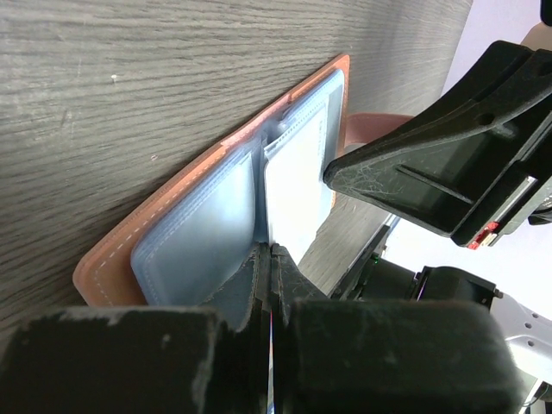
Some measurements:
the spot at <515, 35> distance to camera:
49.3 centimetres.
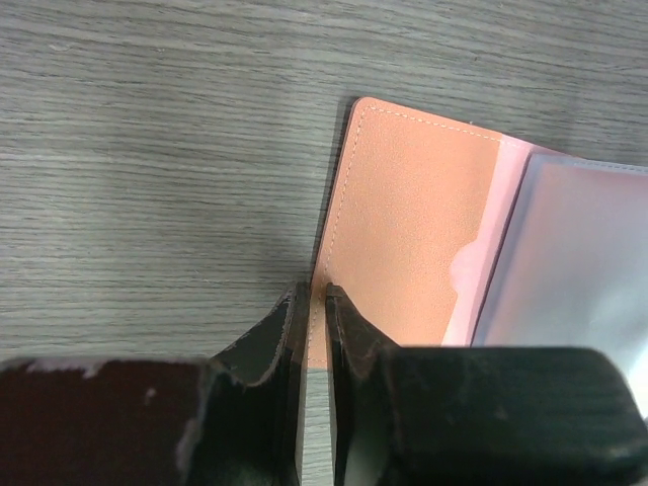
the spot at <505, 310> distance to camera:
17.5 centimetres.
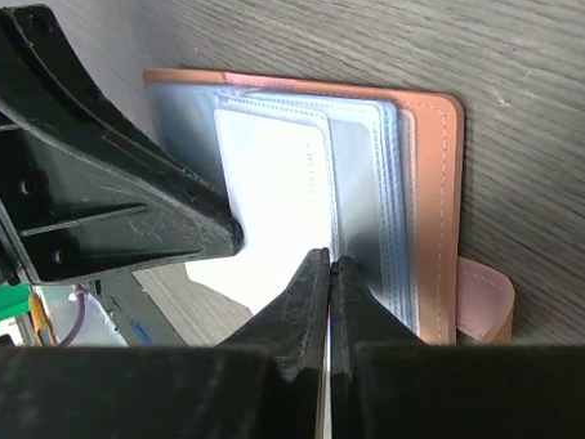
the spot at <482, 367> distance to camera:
3.3 centimetres.
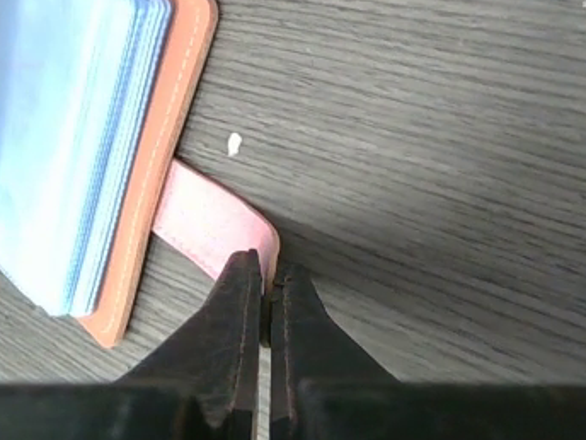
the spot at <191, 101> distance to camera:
16.3 centimetres.
